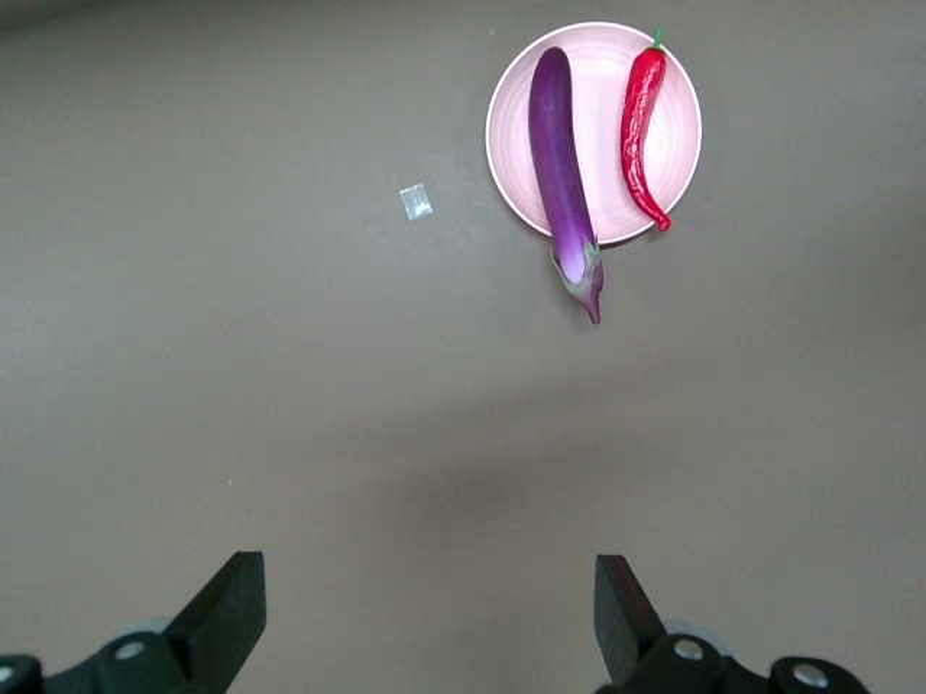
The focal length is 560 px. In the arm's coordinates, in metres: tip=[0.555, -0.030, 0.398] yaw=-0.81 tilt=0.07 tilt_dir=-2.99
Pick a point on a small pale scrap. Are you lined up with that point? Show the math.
Small pale scrap: pixel (415, 201)
Going straight down, the gripper lands at: (474, 355)
Offset right in the picture ≈ -0.055 m
Offset up in the picture ≈ 0.153 m
Picture right, in the arm's axes = (cos(yaw), sin(yaw)) = (cos(-0.81), sin(-0.81)) = (0.689, -0.724)
Picture up, in the arm's axes = (-sin(yaw), cos(yaw)) = (0.724, 0.689)
Move = offset right × picture right + offset up × picture up = -0.055 × (0.689, -0.724) + 0.153 × (0.724, 0.689) = (0.073, 0.145) m
Goal = tip + move = (0.555, -0.030) + (0.073, 0.145) = (0.628, 0.115) m
Distance to move = √(0.073² + 0.145²) = 0.162 m
Lined up (within 0.02 m)? 0.162 ≥ 0.02, so no
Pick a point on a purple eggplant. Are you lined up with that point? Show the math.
Purple eggplant: pixel (576, 256)
Going straight down, the gripper lands at: (474, 355)
Offset right in the picture ≈ 0.092 m
Offset up in the picture ≈ 0.095 m
Picture right, in the arm's axes = (cos(yaw), sin(yaw)) = (cos(-0.81), sin(-0.81)) = (0.689, -0.724)
Picture up, in the arm's axes = (-sin(yaw), cos(yaw)) = (0.724, 0.689)
Move = offset right × picture right + offset up × picture up = 0.092 × (0.689, -0.724) + 0.095 × (0.724, 0.689) = (0.132, -0.001) m
Goal = tip + move = (0.555, -0.030) + (0.132, -0.001) = (0.687, -0.031) m
Distance to move = √(0.132² + (-0.001)²) = 0.132 m
Lined up (within 0.02 m)? 0.132 ≥ 0.02, so no
